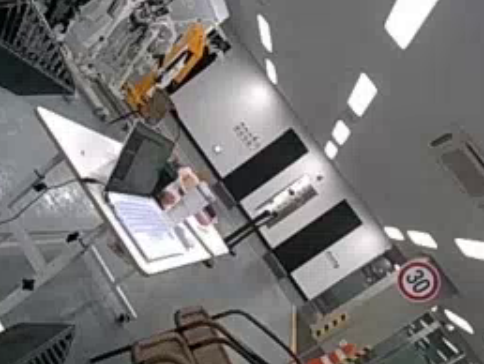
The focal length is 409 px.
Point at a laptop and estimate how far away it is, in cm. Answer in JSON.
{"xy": [141, 162], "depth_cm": 131.8}
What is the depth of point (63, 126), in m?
1.271
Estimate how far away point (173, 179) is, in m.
1.560
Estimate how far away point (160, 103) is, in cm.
467.6
